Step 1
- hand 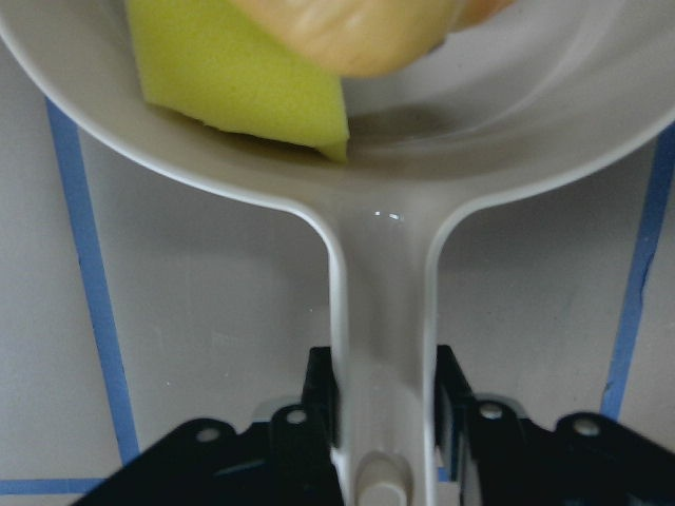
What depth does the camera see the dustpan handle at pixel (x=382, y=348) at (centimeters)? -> 14.7 cm.
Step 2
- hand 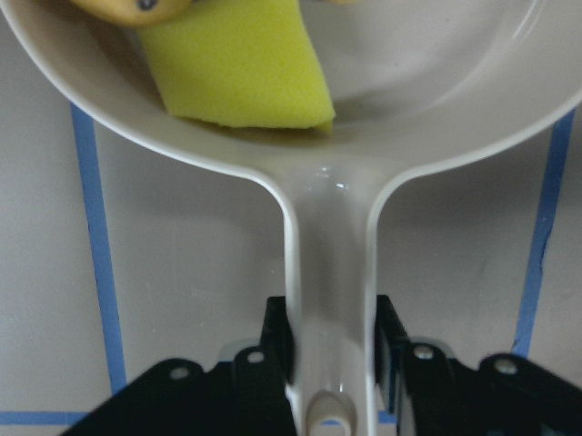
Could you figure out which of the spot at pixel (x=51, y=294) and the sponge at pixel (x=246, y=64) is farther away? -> The spot at pixel (x=51, y=294).
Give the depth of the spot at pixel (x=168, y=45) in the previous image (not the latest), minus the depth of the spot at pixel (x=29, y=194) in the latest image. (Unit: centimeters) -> -6.4 cm.
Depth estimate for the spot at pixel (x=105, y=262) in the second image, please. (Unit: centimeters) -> 23.0 cm.
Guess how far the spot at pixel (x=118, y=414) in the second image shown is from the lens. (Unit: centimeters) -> 8.9 cm.
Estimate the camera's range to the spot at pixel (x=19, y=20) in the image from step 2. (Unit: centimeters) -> 12.8 cm.
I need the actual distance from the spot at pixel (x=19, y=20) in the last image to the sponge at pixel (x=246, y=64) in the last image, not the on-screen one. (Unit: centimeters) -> 8.3 cm.
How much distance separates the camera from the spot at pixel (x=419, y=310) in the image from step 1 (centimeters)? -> 14.3 cm.
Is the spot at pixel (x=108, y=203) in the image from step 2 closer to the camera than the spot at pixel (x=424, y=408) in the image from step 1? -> No.
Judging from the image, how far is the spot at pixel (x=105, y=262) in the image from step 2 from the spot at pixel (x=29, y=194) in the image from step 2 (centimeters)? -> 5.1 cm.
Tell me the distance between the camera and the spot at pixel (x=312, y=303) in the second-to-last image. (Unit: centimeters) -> 21.9 cm.
